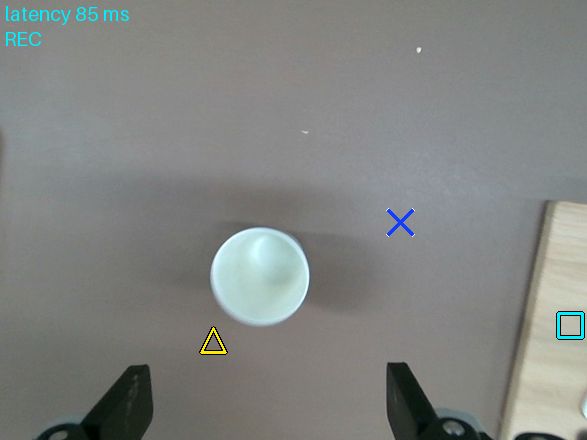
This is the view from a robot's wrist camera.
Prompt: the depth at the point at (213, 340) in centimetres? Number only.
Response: 40.2

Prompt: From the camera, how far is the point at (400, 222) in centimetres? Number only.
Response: 37.4

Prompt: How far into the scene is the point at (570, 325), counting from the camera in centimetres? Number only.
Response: 35.0

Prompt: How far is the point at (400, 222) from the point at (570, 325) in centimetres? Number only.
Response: 17.4

